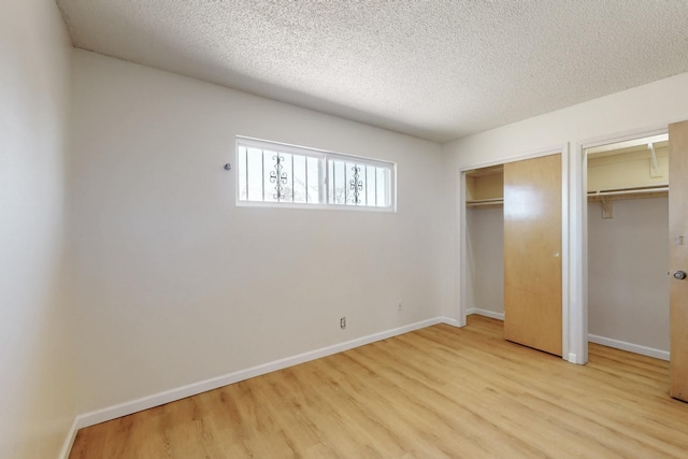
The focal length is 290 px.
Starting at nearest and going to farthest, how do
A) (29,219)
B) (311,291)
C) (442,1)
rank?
1. (29,219)
2. (442,1)
3. (311,291)

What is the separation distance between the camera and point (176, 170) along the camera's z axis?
7.39ft

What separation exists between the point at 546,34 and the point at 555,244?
6.64 ft

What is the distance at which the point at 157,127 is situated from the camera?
7.18 ft

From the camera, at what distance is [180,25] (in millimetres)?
1744

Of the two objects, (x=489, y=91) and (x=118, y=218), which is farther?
(x=489, y=91)

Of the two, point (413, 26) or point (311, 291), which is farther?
point (311, 291)

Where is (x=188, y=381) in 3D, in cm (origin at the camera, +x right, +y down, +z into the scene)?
(-121, 119, 229)

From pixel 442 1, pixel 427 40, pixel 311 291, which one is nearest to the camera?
pixel 442 1

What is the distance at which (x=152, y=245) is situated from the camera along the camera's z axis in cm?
215

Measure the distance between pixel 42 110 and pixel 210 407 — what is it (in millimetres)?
2063

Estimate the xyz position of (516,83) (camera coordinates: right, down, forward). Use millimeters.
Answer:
(1430, -1211, 2432)

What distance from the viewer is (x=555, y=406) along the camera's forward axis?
212 centimetres

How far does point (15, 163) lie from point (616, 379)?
4088 millimetres

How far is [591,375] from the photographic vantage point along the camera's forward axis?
258cm

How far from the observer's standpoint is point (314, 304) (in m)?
2.96

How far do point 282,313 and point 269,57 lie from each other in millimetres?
2115

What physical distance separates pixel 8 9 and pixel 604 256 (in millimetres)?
4819

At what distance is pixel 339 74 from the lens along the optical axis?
230cm

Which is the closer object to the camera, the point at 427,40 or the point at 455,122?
the point at 427,40

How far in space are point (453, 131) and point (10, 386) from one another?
4050 millimetres

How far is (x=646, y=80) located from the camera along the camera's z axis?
7.82 feet

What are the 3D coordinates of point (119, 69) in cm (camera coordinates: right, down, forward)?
(-158, -113, 207)
